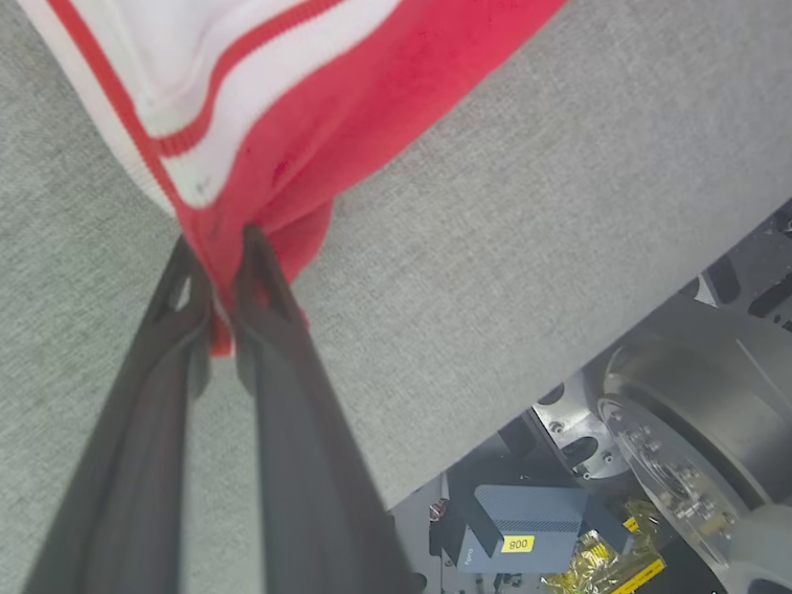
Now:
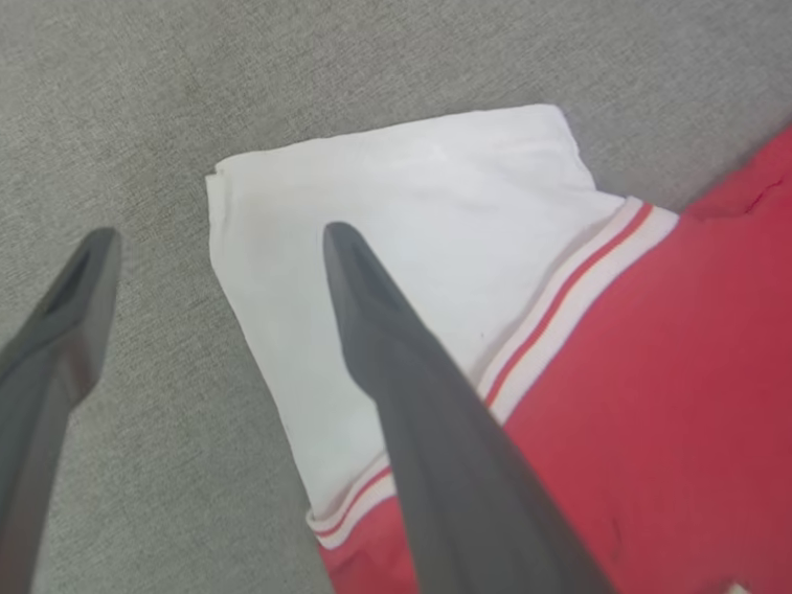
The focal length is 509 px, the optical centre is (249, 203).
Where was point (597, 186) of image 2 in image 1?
out of view
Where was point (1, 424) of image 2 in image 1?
on the gripper
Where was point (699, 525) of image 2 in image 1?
out of view
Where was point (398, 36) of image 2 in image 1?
out of view
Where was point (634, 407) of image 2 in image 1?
out of view
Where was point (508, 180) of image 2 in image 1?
out of view
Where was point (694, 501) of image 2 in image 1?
out of view
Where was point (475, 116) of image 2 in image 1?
out of view
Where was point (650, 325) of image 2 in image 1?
out of view
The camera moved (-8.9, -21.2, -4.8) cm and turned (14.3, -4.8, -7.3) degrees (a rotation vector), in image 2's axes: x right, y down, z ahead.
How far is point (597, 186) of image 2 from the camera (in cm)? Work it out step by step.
Same point in image 1: out of view, so can't triangulate
Estimated depth ≈ 19.2 cm
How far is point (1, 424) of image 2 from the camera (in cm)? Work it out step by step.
Same point in image 1: it moves with the camera, so can't triangulate
Estimated depth ≈ 6.5 cm
